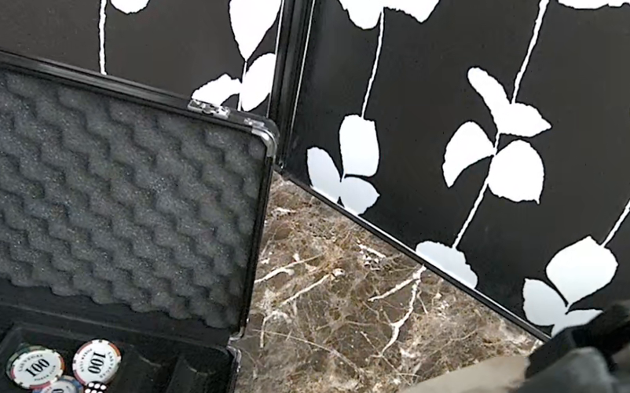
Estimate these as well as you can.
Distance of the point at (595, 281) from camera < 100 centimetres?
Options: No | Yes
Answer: Yes
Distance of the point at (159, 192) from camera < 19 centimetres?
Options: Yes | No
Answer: No
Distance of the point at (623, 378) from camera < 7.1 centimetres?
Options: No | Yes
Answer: No
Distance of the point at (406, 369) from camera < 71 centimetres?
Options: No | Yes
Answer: Yes
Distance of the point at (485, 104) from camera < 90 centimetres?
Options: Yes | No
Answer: Yes
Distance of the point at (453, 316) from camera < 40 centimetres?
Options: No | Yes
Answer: No
